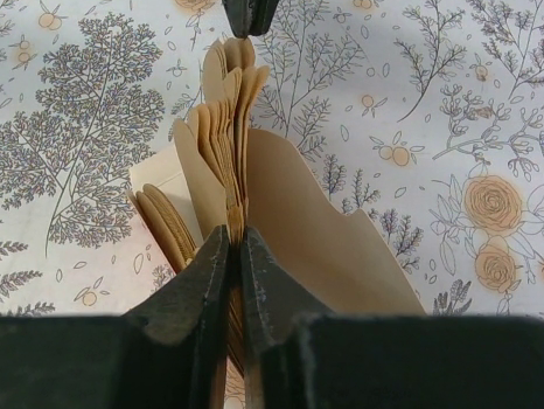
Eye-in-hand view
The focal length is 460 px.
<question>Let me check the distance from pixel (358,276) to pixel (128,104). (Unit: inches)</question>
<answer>about 7.6 in</answer>
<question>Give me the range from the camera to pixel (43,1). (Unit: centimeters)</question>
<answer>about 28.5 cm</answer>
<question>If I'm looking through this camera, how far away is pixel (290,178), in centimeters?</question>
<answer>about 17.5 cm</answer>
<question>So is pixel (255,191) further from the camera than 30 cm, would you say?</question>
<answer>no</answer>
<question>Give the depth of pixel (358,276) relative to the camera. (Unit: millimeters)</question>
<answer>about 151 mm</answer>
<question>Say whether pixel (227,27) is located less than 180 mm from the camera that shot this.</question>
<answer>no</answer>
